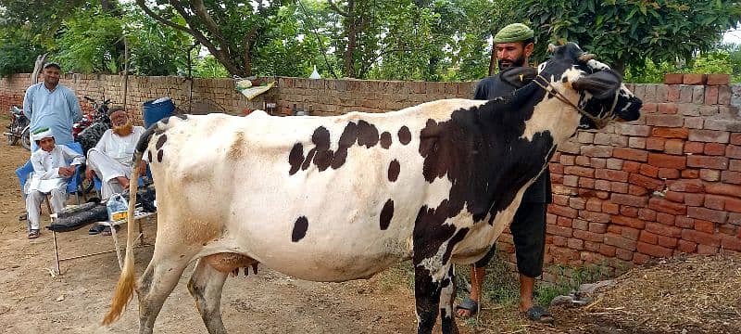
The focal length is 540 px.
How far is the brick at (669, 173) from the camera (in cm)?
405.5
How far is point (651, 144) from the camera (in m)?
4.11
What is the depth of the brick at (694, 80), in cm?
388.2
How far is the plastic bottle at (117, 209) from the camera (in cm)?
519.5
